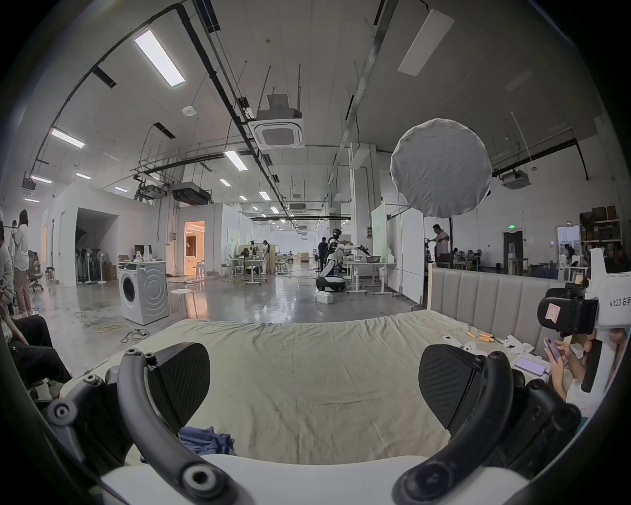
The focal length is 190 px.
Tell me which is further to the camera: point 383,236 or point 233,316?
point 383,236

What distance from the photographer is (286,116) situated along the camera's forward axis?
8.994 feet

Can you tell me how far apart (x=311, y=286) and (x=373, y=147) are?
5.499 m

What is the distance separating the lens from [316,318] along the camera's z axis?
2.710 m

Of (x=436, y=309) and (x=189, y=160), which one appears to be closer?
(x=436, y=309)

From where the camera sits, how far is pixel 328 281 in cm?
436.2

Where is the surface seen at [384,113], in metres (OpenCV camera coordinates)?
(2.013, -4.124, 4.290)

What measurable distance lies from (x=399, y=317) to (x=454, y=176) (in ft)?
3.789

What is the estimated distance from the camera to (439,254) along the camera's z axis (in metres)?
3.817

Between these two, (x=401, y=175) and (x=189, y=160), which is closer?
(x=401, y=175)

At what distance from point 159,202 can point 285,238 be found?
5753 millimetres

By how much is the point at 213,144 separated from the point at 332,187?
520.6 centimetres

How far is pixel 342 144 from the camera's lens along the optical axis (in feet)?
17.018

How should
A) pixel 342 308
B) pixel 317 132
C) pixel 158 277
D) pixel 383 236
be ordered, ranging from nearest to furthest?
pixel 158 277 → pixel 342 308 → pixel 383 236 → pixel 317 132

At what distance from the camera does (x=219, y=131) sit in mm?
4841

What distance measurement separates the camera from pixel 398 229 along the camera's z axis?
3.857 meters

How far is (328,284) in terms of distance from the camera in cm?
437.4

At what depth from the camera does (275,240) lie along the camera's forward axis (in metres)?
7.817

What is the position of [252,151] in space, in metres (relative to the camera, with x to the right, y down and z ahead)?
(-1.653, -2.669, 4.285)

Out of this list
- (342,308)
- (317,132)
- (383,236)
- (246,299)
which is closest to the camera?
(342,308)

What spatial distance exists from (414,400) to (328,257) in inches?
164.35

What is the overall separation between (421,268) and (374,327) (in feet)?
7.362

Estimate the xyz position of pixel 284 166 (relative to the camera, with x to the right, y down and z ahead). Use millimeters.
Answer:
(-1380, -3858, 7693)
